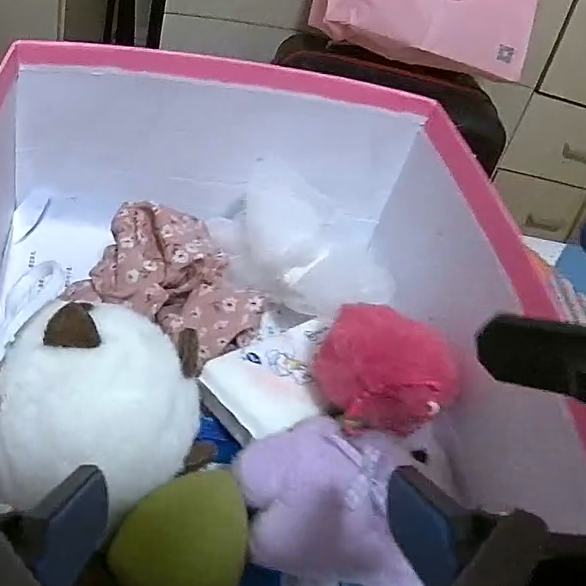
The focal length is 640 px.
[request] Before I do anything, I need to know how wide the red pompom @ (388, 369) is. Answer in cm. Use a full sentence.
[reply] The red pompom @ (388, 369) is roughly 5.6 cm across.
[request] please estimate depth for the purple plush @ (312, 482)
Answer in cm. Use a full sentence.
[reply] Measured from the camera, the purple plush @ (312, 482) is 20.3 cm away.
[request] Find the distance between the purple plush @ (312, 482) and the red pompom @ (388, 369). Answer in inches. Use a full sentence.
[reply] The estimated distance from the red pompom @ (388, 369) to the purple plush @ (312, 482) is 2.1 in.
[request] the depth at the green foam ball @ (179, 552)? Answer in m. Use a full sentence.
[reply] Measured from the camera, the green foam ball @ (179, 552) is 0.183 m away.
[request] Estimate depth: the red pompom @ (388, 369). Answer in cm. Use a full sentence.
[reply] The range from the camera to the red pompom @ (388, 369) is 22.9 cm.
